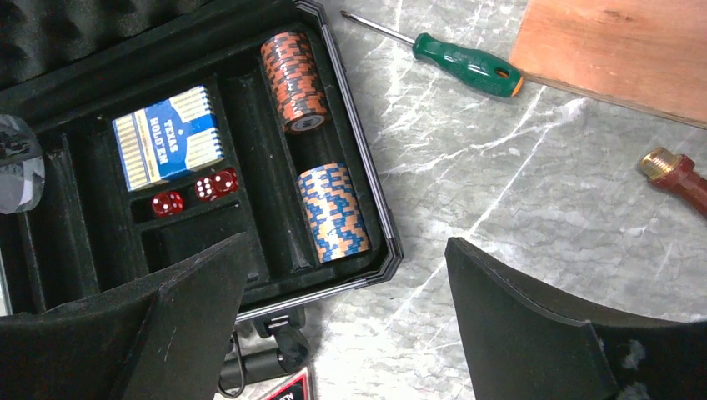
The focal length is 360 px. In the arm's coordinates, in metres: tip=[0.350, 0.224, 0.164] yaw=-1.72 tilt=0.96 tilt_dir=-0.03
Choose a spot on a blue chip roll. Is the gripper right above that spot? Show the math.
Blue chip roll: at (328, 192)
Going straight down, the gripper lands at: (380, 236)
Offset right in the picture ≈ -0.036 m
Offset up in the picture ≈ 0.032 m
Picture right, in the arm's axes = (cos(yaw), sin(yaw)) = (cos(-1.72), sin(-1.72)) = (-0.149, -0.989)
Picture up, in the arm's axes = (-sin(yaw), cos(yaw)) = (0.989, -0.149)
Move = offset right * picture right + offset up * picture up = -0.036 * (-0.149, -0.989) + 0.032 * (0.989, -0.149) = (0.037, 0.031) m
New position = tip + move = (0.350, 0.224) + (0.037, 0.031) = (0.387, 0.255) m
Length of the move = sqrt(0.037^2 + 0.031^2) = 0.048 m
Lined up (within 0.02 m)? 0.048 >= 0.02, so no
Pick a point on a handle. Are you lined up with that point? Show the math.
Handle: at (487, 72)
Going straight down, the gripper lands at: (380, 236)
Offset right in the picture ≈ 0.079 m
Offset up in the picture ≈ 0.120 m
Picture right, in the arm's axes = (cos(yaw), sin(yaw)) = (cos(-1.72), sin(-1.72)) = (-0.149, -0.989)
Picture up, in the arm's axes = (-sin(yaw), cos(yaw)) = (0.989, -0.149)
Move = offset right * picture right + offset up * picture up = 0.079 * (-0.149, -0.989) + 0.120 * (0.989, -0.149) = (0.107, -0.096) m
New position = tip + move = (0.350, 0.224) + (0.107, -0.096) = (0.457, 0.128) m
Length of the move = sqrt(0.107^2 + (-0.096)^2) = 0.144 m
Lined up (within 0.02 m)? 0.144 >= 0.02, so no
